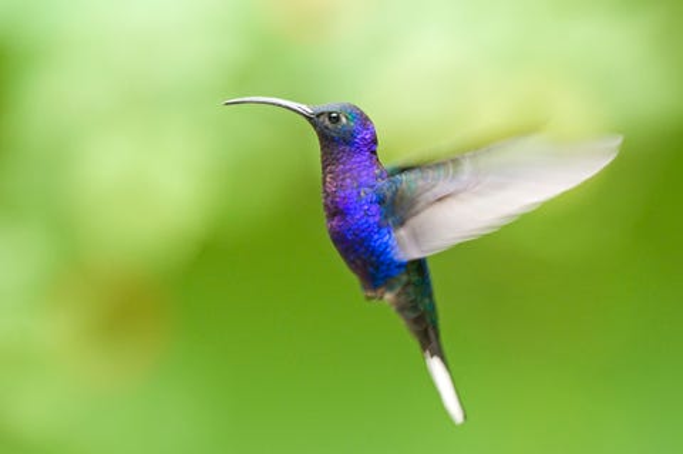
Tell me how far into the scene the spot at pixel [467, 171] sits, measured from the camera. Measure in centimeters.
54.1cm
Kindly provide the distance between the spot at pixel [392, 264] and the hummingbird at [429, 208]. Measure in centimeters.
2.6cm
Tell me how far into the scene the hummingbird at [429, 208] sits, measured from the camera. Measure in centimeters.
55.8cm
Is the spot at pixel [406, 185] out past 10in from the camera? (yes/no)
yes
